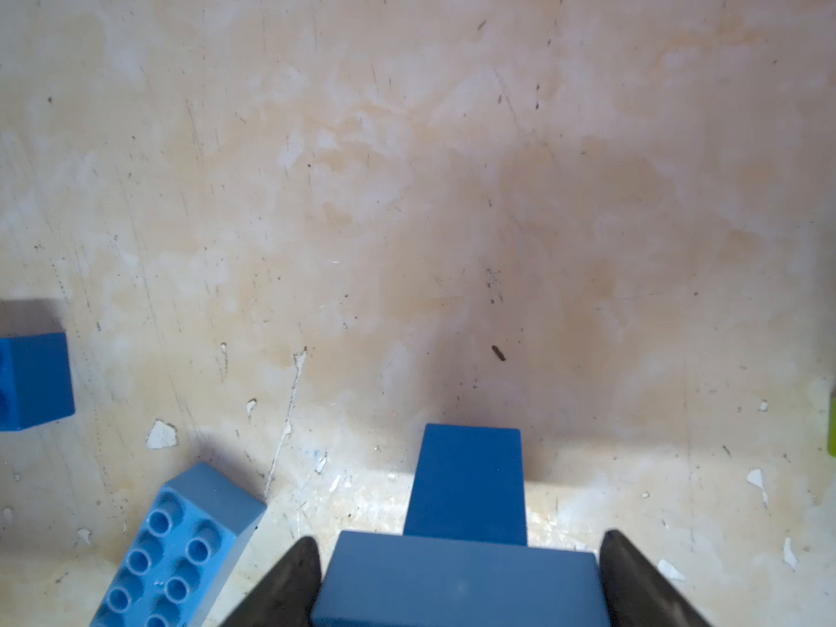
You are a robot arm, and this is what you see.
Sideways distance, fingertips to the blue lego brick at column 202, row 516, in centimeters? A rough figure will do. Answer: 9 centimeters to the left.
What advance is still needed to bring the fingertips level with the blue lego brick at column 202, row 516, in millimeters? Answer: 31 millimeters.
